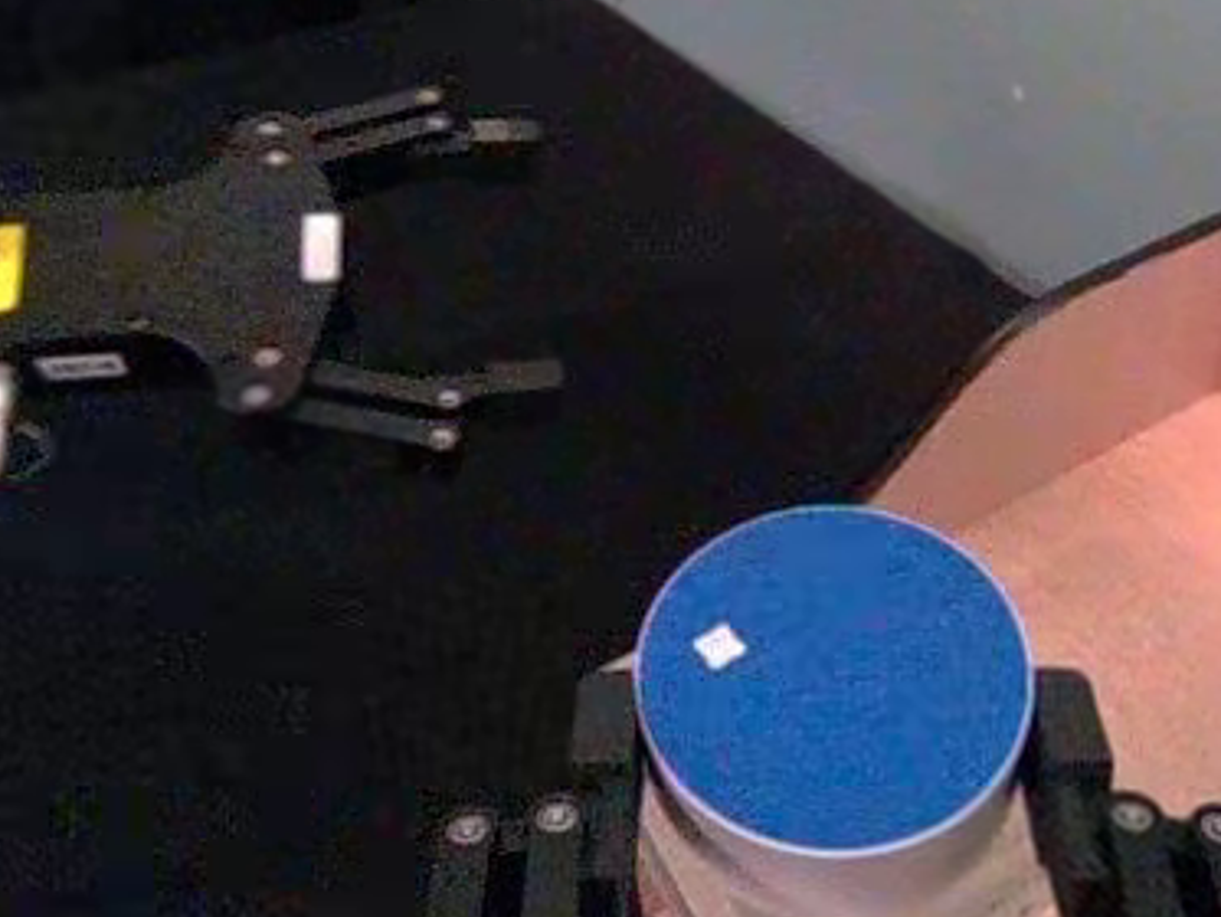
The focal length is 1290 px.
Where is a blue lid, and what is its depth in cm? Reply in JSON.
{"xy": [836, 689], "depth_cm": 14.8}
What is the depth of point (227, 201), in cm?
31.5
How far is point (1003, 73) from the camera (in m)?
0.506
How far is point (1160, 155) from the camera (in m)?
0.450
